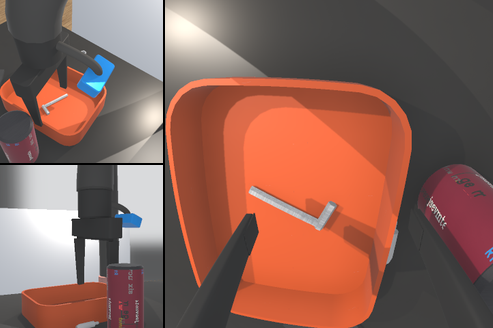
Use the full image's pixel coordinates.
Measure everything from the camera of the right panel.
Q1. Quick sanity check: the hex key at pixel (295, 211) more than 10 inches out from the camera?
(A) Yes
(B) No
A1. (B) No

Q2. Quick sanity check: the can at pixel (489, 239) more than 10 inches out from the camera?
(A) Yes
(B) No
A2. (B) No

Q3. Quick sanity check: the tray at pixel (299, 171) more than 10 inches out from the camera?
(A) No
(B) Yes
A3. (A) No

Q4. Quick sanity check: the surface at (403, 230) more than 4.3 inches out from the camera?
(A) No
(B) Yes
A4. (B) Yes

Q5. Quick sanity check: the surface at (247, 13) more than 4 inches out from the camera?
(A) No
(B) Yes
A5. (B) Yes

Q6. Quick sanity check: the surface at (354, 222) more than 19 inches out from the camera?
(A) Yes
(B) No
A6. (B) No

